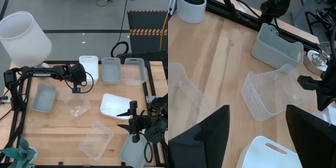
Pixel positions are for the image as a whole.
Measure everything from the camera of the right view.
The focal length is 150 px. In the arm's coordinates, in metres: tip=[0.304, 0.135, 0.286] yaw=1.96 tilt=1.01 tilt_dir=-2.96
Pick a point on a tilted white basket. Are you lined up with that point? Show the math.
Tilted white basket: pixel (270, 154)
Going straight down, the gripper lands at: (206, 165)
Offset right in the picture ≈ 0.149 m
Offset up in the picture ≈ 0.028 m
Picture right, in the arm's axes = (cos(yaw), sin(yaw)) = (cos(1.96), sin(1.96)) = (-0.379, 0.925)
Picture up, in the arm's axes = (-sin(yaw), cos(yaw)) = (-0.925, -0.379)
Move = offset right × picture right + offset up × picture up = 0.149 × (-0.379, 0.925) + 0.028 × (-0.925, -0.379) = (-0.082, 0.127) m
Goal = tip + move = (0.304, 0.135) + (-0.082, 0.127) = (0.222, 0.262) m
Length of the move = √((-0.082)² + 0.127²) = 0.151 m
Lined up (within 0.02 m)? 0.151 ≥ 0.02, so no
